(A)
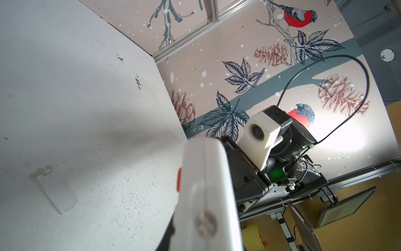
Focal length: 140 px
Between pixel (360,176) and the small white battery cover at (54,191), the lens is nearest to the small white battery cover at (54,191).
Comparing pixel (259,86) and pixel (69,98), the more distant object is pixel (259,86).
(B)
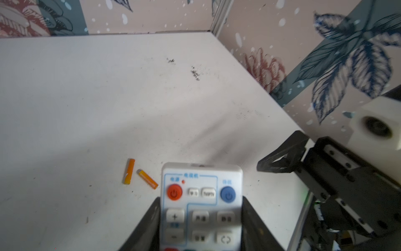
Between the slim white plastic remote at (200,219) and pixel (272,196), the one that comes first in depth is the slim white plastic remote at (200,219).
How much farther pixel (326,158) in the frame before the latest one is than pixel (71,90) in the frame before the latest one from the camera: 44.4 cm.
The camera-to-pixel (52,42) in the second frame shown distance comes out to 35.0 cm.
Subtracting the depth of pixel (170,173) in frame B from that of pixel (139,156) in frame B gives 20.8 cm.
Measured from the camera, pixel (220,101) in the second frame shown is 47.3 cm away.
